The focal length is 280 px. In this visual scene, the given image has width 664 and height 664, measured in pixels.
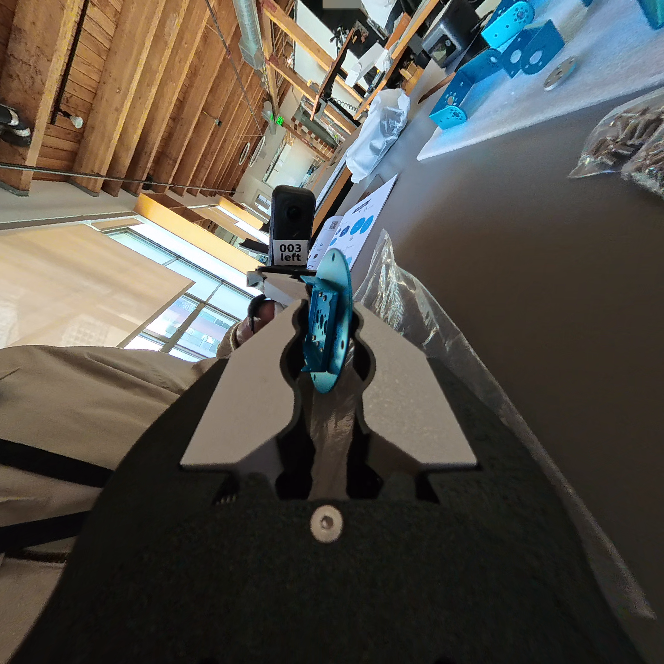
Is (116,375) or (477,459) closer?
(477,459)

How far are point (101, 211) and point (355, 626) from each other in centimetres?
498.5

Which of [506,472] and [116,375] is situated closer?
[506,472]

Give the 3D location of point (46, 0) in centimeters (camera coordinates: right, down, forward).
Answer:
(-233.2, -271.1, 227.6)

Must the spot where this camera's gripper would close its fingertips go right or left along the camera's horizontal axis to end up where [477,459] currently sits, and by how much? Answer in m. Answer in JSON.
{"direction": "right", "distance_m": 0.034}

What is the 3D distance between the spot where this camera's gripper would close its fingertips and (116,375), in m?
0.351

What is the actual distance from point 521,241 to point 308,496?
0.788ft

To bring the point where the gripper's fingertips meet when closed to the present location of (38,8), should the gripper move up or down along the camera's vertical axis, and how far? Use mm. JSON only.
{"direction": "up", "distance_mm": 2641}

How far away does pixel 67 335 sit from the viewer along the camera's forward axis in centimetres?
200.6

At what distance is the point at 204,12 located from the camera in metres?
3.996

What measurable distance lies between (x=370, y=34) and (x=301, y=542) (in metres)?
5.050

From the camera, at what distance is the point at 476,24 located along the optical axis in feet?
1.411

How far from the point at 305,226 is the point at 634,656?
316mm

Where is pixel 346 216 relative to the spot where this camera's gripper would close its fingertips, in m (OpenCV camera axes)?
(0.032, -0.237, 0.458)

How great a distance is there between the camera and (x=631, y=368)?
9.8 cm

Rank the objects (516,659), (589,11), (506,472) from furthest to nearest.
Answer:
(589,11), (506,472), (516,659)

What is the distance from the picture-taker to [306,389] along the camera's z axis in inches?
13.58

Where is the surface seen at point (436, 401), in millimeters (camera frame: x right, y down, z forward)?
(30, 20, 79)

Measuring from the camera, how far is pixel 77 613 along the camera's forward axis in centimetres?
4.3

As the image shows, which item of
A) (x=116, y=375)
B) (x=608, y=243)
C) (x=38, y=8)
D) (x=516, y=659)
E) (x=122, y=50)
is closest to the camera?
(x=516, y=659)

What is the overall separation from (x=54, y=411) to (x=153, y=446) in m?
0.324

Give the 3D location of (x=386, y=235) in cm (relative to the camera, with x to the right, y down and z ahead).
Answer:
(6.0, -10.8, 31.0)

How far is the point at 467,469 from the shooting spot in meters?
0.063

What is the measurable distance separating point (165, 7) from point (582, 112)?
18.397 feet

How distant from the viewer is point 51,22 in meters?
2.330

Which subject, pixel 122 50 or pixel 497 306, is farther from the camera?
pixel 122 50

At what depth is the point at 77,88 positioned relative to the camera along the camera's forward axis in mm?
3117
